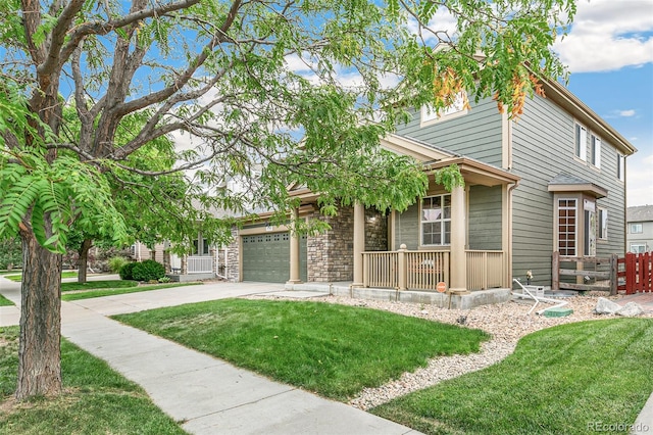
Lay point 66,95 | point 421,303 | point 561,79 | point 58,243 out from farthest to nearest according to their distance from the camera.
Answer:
point 421,303, point 66,95, point 561,79, point 58,243

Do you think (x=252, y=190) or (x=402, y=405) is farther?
(x=252, y=190)

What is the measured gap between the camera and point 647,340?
5.16 m

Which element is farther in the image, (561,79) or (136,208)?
(136,208)

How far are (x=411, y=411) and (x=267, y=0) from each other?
4673 millimetres

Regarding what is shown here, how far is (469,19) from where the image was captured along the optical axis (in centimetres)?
356

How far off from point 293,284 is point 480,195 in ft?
20.7

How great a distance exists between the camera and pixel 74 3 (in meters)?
2.97

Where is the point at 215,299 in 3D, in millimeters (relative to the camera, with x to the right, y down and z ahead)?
(-3100, 2300, 11086)

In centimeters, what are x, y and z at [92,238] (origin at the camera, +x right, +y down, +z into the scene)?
(-972, 87, 1644)

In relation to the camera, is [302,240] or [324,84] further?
[302,240]

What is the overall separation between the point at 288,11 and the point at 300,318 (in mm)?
5136

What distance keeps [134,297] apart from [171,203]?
860 cm

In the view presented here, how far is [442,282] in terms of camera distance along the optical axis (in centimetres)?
924

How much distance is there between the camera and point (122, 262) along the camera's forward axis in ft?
83.0

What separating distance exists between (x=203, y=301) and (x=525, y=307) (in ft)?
26.5

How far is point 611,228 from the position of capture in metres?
16.0

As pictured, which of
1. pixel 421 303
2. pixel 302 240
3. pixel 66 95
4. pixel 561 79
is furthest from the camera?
pixel 302 240

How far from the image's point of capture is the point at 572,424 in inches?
126

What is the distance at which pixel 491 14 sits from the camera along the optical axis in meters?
3.53

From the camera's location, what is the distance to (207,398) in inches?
162

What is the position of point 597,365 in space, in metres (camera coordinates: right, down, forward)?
(3.08, 1.67, 4.50)

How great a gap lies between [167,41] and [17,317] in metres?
8.55
